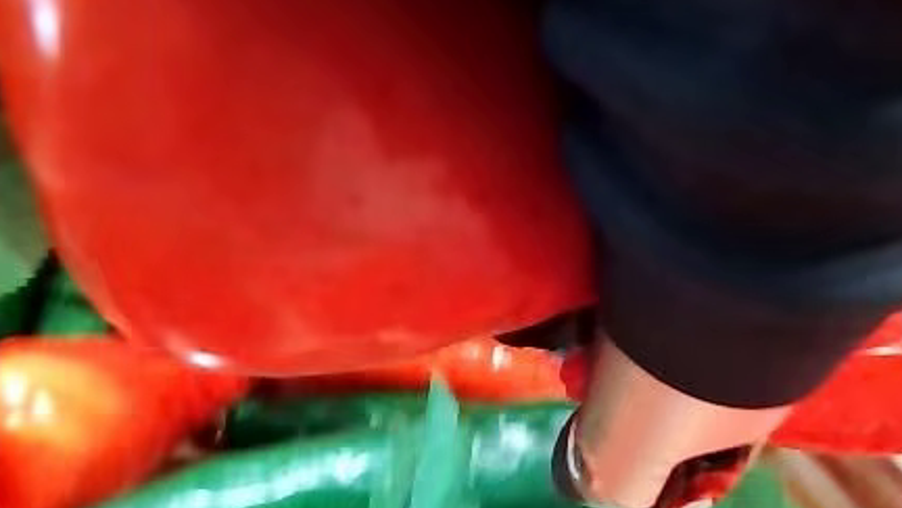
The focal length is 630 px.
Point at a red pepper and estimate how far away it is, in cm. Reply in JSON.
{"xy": [259, 105], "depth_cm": 5.9}
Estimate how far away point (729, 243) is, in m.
0.07
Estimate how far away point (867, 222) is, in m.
0.06
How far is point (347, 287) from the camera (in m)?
0.08
